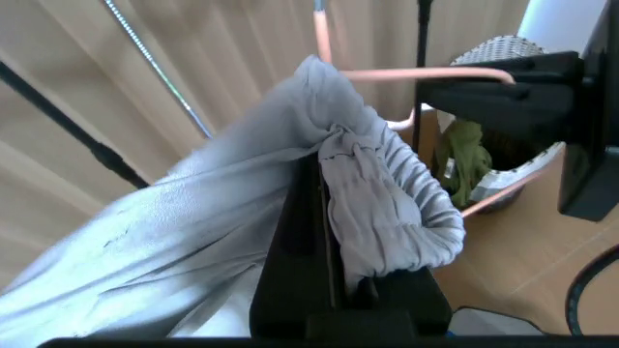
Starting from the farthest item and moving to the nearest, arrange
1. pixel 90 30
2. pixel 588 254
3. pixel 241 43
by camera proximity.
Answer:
pixel 588 254 > pixel 241 43 > pixel 90 30

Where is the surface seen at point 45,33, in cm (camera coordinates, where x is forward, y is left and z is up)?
(61.1, 50.9, 27.7)

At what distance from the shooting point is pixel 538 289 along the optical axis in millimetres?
1001

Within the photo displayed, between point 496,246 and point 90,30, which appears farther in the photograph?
point 496,246

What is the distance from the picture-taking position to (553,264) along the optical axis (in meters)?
1.026

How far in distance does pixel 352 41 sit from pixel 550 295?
3.343 ft

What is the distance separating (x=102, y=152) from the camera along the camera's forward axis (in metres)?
0.603

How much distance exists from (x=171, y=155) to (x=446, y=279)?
981 mm

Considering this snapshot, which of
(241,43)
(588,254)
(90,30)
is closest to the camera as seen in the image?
(90,30)

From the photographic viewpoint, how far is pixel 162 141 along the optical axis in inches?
36.14

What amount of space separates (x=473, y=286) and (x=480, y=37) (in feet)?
3.102

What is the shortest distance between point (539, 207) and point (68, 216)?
1.584 m

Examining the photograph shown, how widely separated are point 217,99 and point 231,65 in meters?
0.111

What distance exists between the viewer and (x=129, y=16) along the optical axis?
0.658 meters

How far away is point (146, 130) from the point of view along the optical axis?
0.867 metres

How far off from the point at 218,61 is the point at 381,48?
0.553 meters

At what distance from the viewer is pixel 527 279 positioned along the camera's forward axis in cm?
101.9

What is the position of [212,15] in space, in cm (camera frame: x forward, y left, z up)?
(73.8, 22.2, 37.5)

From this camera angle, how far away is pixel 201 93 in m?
0.872

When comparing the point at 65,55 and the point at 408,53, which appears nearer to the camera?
the point at 65,55

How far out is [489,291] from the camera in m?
1.021

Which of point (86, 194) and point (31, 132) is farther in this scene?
point (86, 194)

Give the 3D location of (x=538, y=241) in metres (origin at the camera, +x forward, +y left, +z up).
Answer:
(1.069, -0.796, -0.229)
